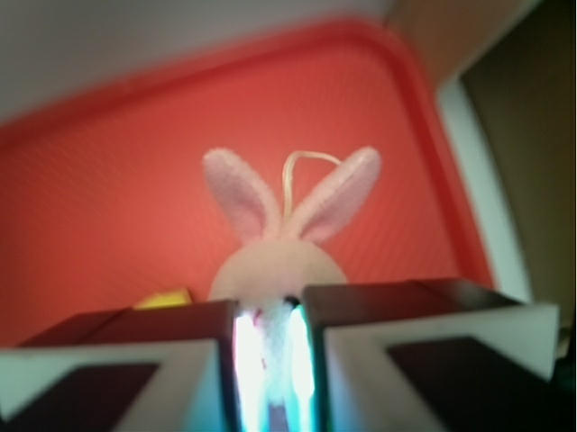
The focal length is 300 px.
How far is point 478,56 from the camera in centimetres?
18.7

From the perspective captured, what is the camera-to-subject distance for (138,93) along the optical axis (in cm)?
22.7

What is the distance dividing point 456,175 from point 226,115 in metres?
0.178

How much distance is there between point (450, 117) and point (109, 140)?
0.277 m

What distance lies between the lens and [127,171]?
0.731ft

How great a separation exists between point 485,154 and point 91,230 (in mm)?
320

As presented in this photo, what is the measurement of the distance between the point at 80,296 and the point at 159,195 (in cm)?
9.5

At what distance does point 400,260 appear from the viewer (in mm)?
219

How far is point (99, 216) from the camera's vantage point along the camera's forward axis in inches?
8.62

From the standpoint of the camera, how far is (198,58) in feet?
0.761

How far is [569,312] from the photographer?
19.3 centimetres

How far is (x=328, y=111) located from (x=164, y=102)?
0.129 m

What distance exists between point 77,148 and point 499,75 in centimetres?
32.7

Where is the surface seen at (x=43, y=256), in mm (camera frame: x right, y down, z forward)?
(-176, 27, 215)

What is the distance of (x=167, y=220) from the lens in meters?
0.220

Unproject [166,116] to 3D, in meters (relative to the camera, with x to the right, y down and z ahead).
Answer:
(-0.084, -0.081, 0.228)

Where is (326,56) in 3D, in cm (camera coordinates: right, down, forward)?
(4.3, -13.3, 23.6)

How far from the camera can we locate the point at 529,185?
207 mm
